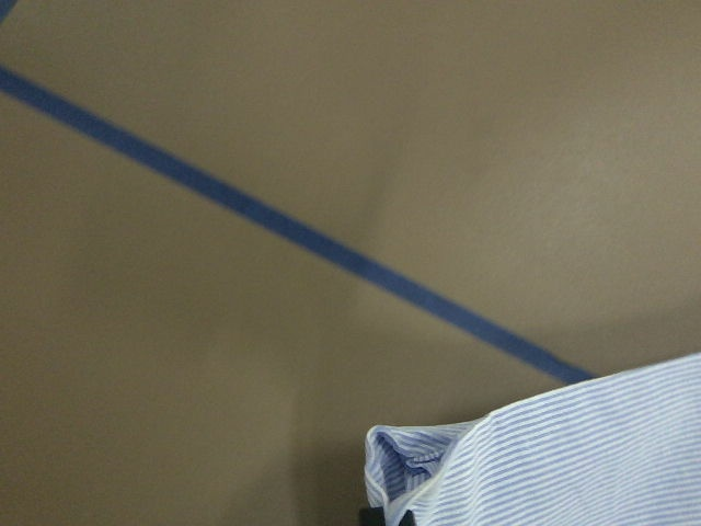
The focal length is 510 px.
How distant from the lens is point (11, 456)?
0.20 m

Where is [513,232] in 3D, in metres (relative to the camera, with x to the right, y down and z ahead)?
(0.078, -0.016, 0.245)

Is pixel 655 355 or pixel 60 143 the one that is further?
pixel 655 355

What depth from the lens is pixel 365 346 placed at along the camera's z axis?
227 millimetres

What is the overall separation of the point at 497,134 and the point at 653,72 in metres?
0.10

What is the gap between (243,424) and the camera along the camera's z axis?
0.21m

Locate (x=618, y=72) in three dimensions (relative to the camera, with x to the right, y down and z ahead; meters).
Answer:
(0.140, -0.102, 0.267)

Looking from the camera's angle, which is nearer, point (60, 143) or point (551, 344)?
point (60, 143)

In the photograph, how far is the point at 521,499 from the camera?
0.635 ft

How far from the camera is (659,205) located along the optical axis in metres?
0.26

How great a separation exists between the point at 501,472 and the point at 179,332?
0.14m

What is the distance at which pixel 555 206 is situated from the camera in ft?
0.82

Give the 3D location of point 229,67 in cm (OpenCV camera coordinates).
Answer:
(-5.6, -9.2, 23.5)

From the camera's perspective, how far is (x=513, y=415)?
0.617ft

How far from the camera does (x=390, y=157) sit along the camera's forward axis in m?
0.24

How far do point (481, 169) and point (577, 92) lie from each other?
0.07 meters

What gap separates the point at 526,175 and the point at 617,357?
0.320ft

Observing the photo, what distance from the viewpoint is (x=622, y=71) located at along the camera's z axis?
267 millimetres

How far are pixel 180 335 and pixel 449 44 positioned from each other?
0.19 metres

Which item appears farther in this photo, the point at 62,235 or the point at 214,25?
the point at 214,25

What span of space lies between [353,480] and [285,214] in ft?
0.39
